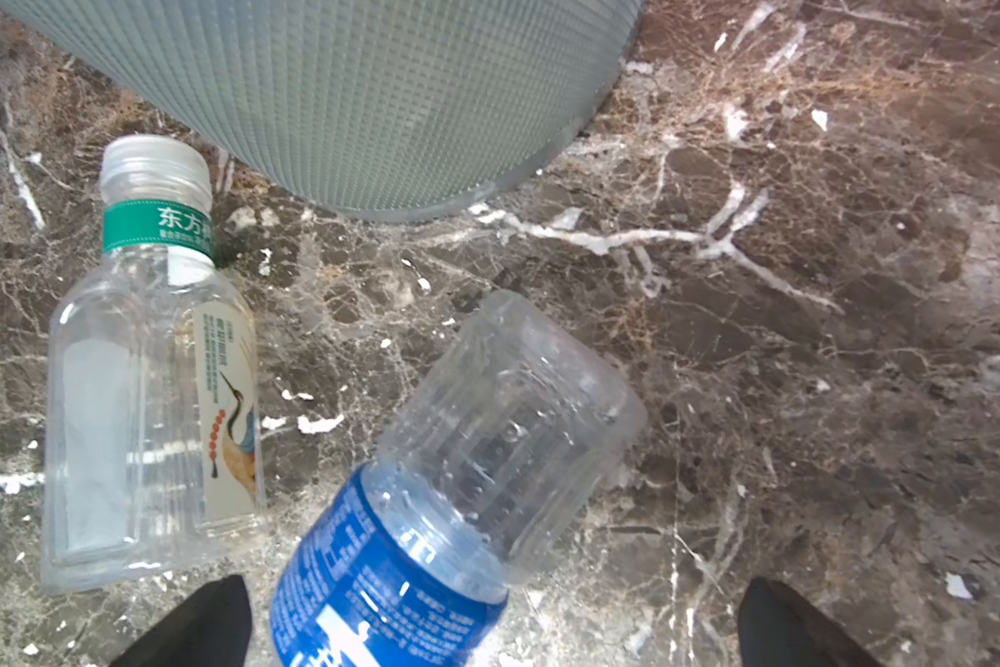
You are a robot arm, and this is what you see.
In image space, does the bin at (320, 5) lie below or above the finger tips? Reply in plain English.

The bin at (320, 5) appears above the finger tips in the picture.

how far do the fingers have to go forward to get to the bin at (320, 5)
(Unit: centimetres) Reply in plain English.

Depth-wise, along the approach, the bin at (320, 5) lies in front of the fingers by 6.6 cm.

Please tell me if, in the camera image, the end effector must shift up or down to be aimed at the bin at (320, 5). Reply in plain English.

To be aimed dead at the bin at (320, 5), I should move in my camera view up.

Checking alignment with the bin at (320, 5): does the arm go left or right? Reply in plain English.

In the photo, the bin at (320, 5) is found to the left of the gripper.

